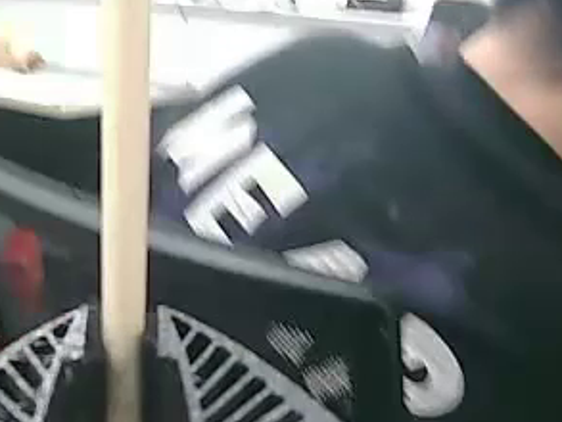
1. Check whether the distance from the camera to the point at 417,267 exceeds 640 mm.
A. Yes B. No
B
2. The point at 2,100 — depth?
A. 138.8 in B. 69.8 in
B
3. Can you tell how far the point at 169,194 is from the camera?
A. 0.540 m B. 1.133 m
A
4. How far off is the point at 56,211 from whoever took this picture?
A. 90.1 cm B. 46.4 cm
B
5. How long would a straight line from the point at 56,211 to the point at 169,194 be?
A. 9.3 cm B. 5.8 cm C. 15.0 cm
A
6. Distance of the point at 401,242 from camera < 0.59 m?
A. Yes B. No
A
